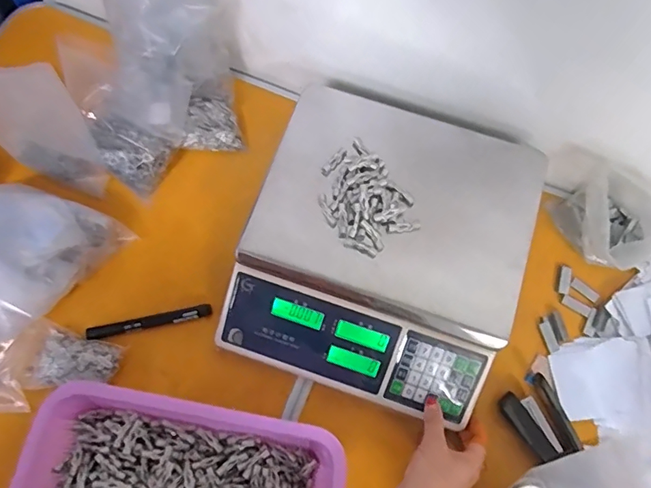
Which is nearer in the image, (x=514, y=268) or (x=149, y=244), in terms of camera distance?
(x=514, y=268)

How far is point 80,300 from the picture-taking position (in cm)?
56.4

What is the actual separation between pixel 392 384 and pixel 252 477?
0.172 metres

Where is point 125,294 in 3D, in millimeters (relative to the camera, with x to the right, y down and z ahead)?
(-242, 61, 577)

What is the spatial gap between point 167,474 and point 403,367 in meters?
0.261

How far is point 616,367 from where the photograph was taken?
1.796 feet

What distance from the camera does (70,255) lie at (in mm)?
534

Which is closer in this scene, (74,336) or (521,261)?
(521,261)

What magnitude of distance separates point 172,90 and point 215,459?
0.428 metres

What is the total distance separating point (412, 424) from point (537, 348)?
0.175 meters

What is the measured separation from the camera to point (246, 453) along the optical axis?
49.4 cm

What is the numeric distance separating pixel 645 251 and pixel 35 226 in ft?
2.204

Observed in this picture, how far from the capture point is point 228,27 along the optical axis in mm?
570

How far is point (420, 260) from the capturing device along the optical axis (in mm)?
491

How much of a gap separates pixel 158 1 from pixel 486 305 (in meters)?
0.459

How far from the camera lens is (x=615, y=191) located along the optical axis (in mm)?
581

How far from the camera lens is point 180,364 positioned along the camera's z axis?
556 millimetres

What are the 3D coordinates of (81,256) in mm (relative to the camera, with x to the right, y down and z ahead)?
(-280, 14, 548)

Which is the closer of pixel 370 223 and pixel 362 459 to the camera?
pixel 370 223

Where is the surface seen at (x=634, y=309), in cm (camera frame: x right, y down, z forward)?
(36.6, 7.7, 56.5)

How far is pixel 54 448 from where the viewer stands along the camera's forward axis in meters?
0.471
